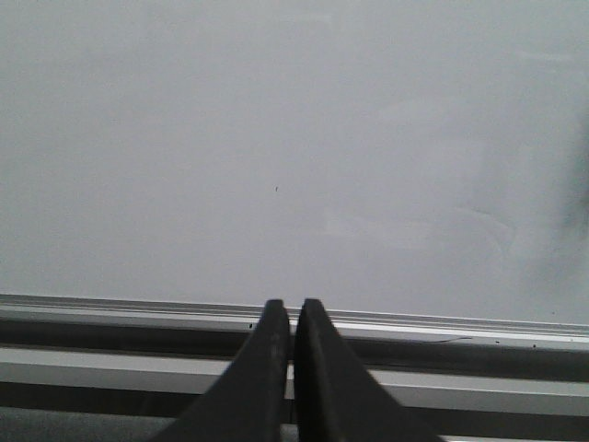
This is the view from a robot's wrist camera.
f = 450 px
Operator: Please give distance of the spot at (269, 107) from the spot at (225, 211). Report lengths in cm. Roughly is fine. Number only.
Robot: 7
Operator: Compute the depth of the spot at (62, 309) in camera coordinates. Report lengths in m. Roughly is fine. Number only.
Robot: 0.30
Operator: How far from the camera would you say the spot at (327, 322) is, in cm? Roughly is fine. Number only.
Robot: 10
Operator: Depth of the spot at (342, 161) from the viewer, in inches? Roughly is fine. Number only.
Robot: 10
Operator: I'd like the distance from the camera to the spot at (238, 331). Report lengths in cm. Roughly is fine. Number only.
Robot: 31
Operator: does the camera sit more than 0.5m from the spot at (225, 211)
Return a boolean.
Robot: false
